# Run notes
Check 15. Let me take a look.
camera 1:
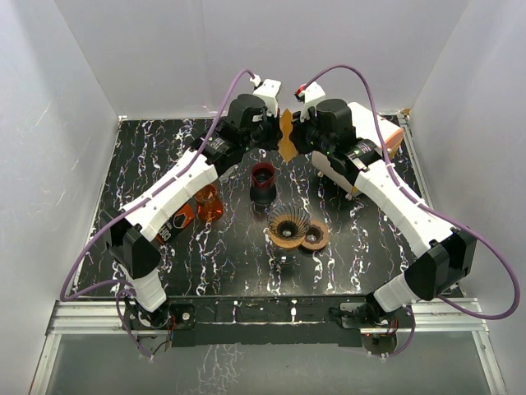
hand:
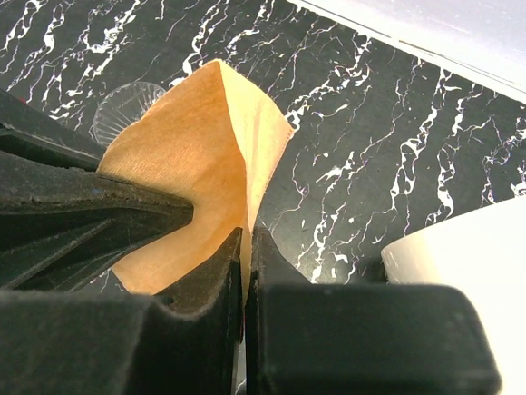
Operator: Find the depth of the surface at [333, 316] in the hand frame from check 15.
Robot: Roughly 3.2 cm
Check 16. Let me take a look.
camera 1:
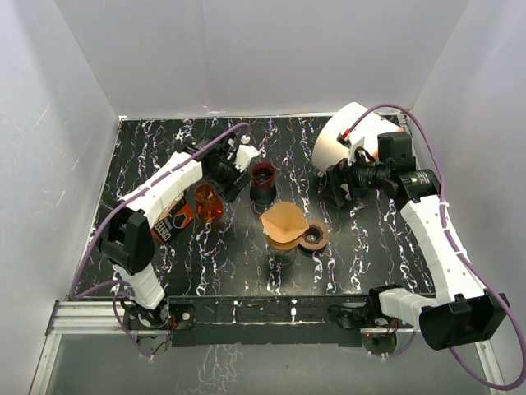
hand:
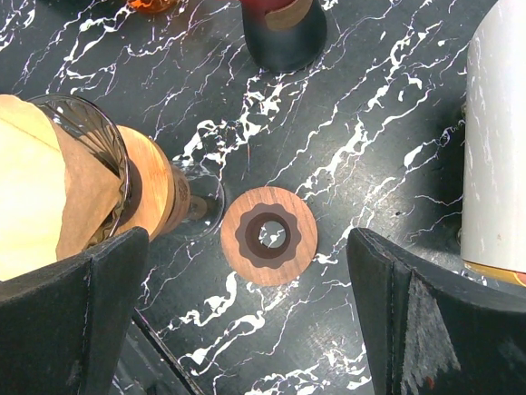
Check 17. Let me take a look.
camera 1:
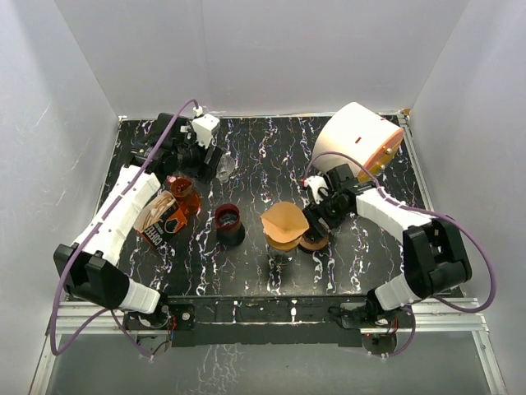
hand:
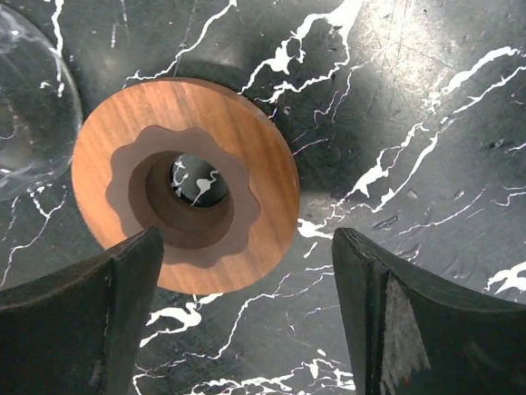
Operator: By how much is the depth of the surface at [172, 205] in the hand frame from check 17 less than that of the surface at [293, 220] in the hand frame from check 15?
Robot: 27.0 cm
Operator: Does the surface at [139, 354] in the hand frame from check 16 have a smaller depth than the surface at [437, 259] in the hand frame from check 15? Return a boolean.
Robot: False
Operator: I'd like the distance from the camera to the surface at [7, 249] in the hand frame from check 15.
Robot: Roughly 9.7 cm
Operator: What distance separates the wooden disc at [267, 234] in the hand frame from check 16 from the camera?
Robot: Roughly 38.8 cm
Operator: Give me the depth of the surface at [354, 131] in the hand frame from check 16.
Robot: Roughly 37.6 cm
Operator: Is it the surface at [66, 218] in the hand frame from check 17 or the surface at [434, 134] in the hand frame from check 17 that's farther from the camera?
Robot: The surface at [66, 218] in the hand frame from check 17
